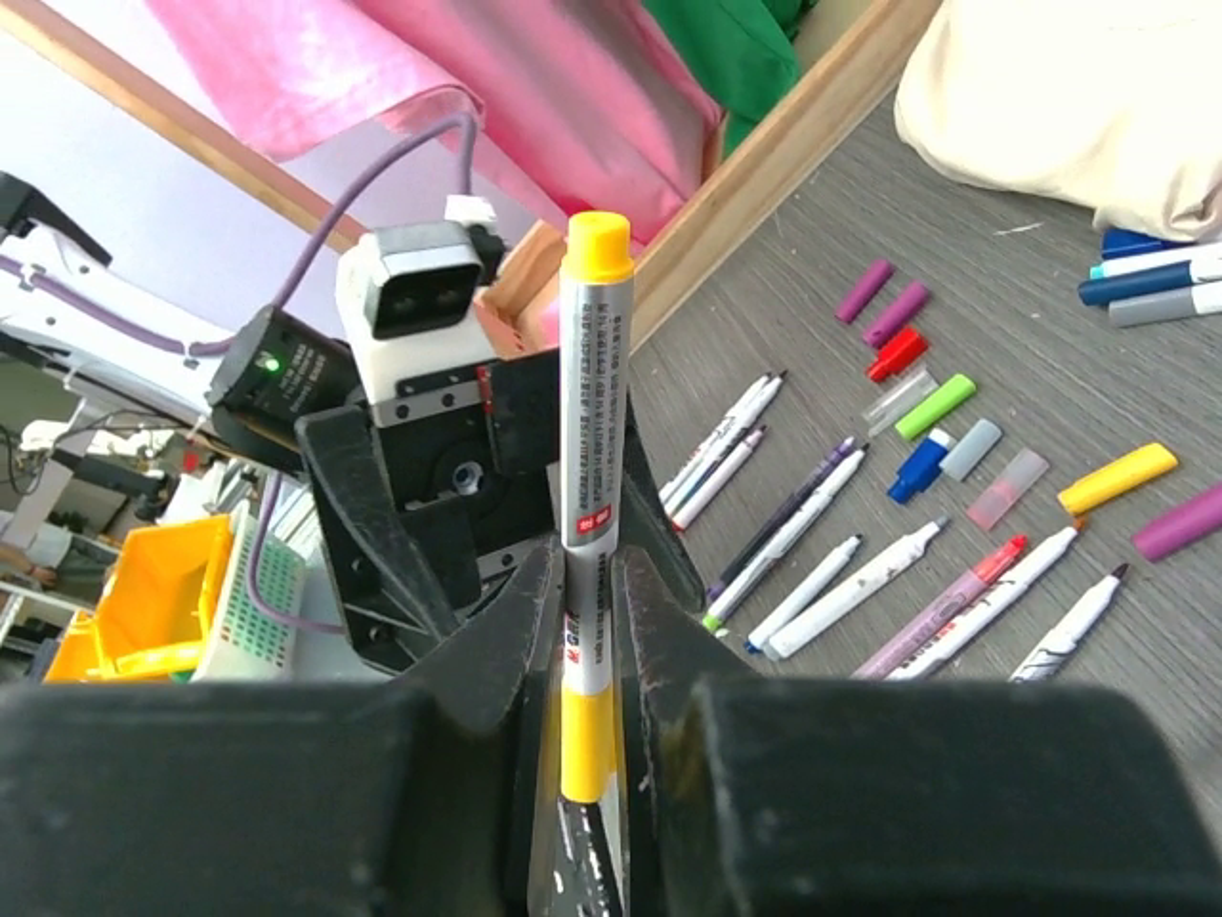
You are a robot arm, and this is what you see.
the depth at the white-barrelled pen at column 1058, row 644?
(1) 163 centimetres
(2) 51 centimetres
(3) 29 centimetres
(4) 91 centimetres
3
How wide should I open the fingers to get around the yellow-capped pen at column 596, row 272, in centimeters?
1 centimetre.
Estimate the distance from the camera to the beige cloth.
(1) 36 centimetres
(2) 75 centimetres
1
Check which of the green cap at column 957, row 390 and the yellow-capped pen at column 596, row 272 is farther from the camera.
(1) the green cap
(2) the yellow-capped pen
1
